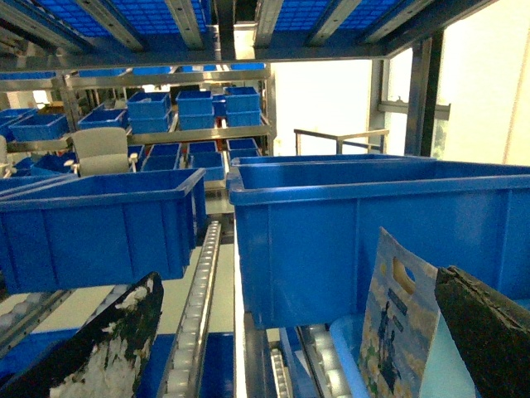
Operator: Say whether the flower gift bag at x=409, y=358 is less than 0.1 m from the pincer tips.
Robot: Nope.
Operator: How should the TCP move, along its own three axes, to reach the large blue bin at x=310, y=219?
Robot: Using the gripper's own axes, the move from the fingertips to the large blue bin at x=310, y=219 is 0.034 m to the right, 0.130 m down and 0.234 m forward.
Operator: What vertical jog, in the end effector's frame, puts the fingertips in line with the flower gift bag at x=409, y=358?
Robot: The up/down move of the end effector in its own frame that lines it up with the flower gift bag at x=409, y=358 is 0.150 m down.
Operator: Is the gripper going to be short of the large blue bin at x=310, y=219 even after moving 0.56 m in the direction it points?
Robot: Nope.
